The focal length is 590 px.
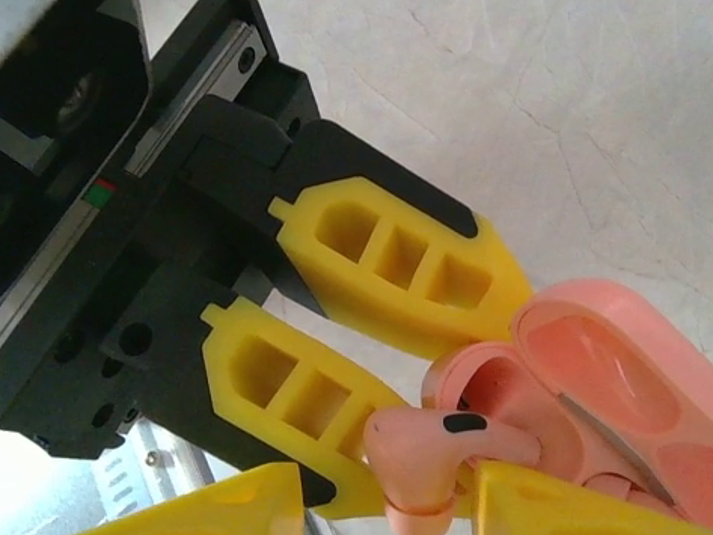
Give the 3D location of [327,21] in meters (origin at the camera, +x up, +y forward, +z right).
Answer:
(0.176, 0.425, -0.020)

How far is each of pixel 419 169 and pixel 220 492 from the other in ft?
1.01

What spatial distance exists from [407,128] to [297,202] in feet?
0.94

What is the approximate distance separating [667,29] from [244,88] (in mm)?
290

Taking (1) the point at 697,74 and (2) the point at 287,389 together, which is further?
(1) the point at 697,74

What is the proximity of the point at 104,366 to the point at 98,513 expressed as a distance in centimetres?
35.7

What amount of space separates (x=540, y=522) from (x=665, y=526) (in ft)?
0.05

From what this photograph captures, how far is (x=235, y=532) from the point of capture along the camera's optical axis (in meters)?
0.07

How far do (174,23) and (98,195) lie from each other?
438 millimetres

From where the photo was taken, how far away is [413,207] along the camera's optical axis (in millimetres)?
112

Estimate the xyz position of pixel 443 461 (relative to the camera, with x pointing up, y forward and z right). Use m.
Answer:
(-0.030, 0.089, 0.013)

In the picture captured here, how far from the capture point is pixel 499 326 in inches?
4.26

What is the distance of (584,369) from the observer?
97 millimetres

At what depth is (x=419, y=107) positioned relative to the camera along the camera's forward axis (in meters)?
0.38

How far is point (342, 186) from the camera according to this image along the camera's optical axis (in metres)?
0.11

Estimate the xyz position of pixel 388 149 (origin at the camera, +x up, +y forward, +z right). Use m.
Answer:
(0.076, 0.381, 0.021)

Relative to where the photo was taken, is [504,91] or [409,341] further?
[504,91]

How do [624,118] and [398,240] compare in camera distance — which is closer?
[398,240]

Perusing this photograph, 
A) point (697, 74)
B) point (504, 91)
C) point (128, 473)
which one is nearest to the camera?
point (697, 74)

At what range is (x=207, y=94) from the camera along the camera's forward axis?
0.12 meters

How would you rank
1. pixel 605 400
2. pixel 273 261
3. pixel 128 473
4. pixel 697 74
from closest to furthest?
pixel 605 400, pixel 273 261, pixel 697 74, pixel 128 473

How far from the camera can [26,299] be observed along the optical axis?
0.10m

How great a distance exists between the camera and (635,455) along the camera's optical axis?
9.7 centimetres
